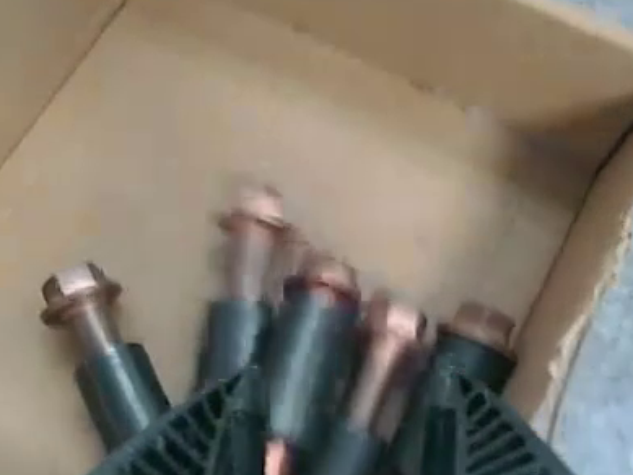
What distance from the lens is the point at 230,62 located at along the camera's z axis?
0.214 meters

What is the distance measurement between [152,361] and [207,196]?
0.153 feet

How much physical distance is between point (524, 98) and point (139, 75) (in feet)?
0.355

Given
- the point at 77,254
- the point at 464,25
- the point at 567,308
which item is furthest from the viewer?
the point at 77,254

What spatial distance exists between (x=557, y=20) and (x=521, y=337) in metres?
0.075

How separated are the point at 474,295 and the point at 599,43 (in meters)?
0.068

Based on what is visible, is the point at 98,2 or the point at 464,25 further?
the point at 98,2

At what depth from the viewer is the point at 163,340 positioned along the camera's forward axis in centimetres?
18.8

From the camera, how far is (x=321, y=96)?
8.25 inches

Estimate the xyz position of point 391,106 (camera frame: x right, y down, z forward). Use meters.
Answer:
(0.021, -0.037, 0.208)

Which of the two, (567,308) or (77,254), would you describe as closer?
(567,308)

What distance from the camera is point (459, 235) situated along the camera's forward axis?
0.195 meters

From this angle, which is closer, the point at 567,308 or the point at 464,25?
the point at 567,308

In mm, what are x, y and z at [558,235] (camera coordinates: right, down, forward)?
(65, -1, 195)

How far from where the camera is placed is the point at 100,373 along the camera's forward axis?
0.170 meters

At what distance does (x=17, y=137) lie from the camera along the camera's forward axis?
20.5cm

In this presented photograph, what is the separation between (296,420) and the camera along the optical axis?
0.540 feet

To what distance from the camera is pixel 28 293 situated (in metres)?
0.193

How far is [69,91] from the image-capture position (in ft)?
0.696

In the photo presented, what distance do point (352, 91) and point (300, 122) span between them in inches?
0.69

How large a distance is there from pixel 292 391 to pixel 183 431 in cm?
6.1

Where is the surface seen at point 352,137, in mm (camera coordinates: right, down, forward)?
(10, -28, 205)

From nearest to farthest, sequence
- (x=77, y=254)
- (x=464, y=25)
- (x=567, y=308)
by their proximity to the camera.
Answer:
(x=567, y=308) → (x=464, y=25) → (x=77, y=254)
